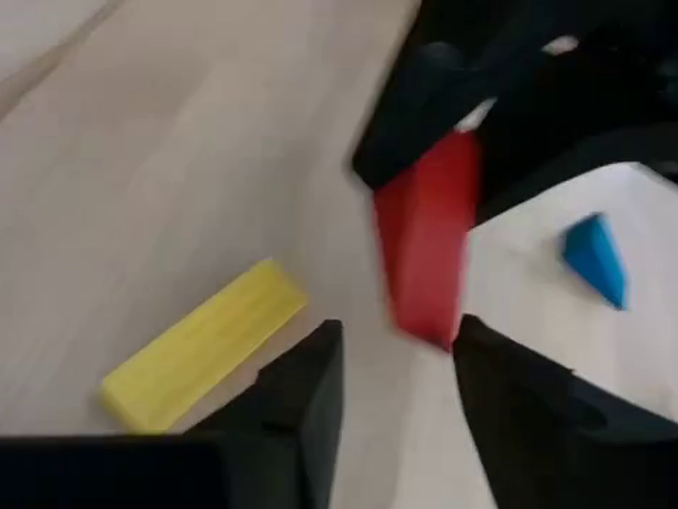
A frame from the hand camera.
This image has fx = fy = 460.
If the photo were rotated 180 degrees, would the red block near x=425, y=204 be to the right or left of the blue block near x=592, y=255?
right
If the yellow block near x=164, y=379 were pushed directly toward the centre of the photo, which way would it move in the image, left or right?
right
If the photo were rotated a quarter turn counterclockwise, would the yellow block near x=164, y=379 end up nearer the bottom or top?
bottom
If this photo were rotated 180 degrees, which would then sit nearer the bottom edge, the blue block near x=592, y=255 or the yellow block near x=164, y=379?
the blue block
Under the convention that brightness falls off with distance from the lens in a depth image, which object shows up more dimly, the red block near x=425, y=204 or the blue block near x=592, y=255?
the blue block
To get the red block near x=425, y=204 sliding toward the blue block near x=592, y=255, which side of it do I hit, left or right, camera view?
left
